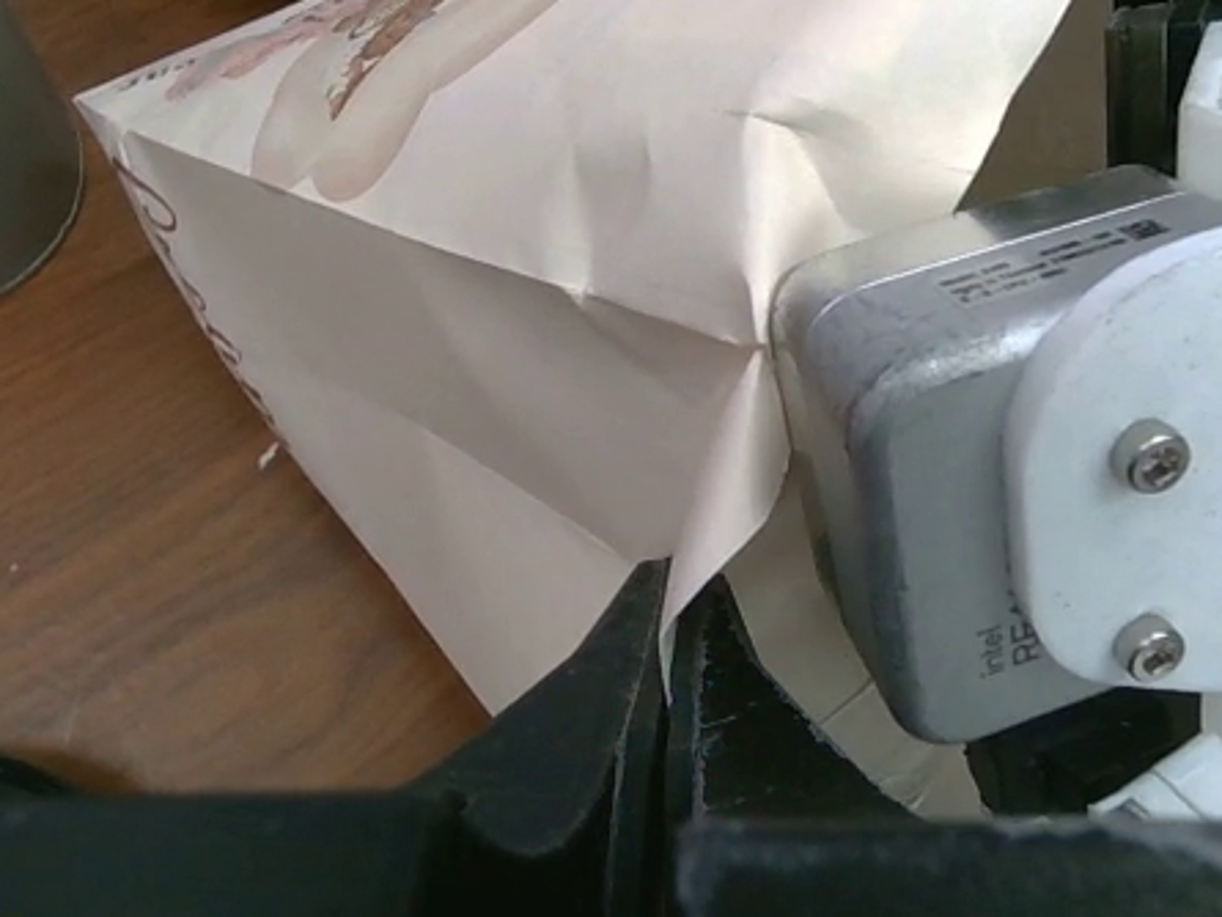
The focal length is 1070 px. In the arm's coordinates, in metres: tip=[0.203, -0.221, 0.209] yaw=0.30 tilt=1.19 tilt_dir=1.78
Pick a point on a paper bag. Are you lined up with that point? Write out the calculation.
Paper bag: at (484, 201)
Where the gripper would land if lowered vertically: (683, 591)
Offset right in the picture ≈ -0.031 m
Offset up in the picture ≈ 0.047 m
Picture right, in the arm's axes = (cos(yaw), sin(yaw)) = (cos(0.30), sin(0.30)) = (0.955, 0.296)
Picture up, in the arm's axes = (-sin(yaw), cos(yaw)) = (-0.296, 0.955)
Move = offset right × picture right + offset up × picture up = -0.031 × (0.955, 0.296) + 0.047 × (-0.296, 0.955) = (-0.044, 0.036) m
New position = tip + move = (0.203, -0.221) + (-0.044, 0.036) = (0.159, -0.185) m
Distance to move = √((-0.044)² + 0.036²) = 0.057 m
Lined up (within 0.02 m)? 0.057 ≥ 0.02, so no
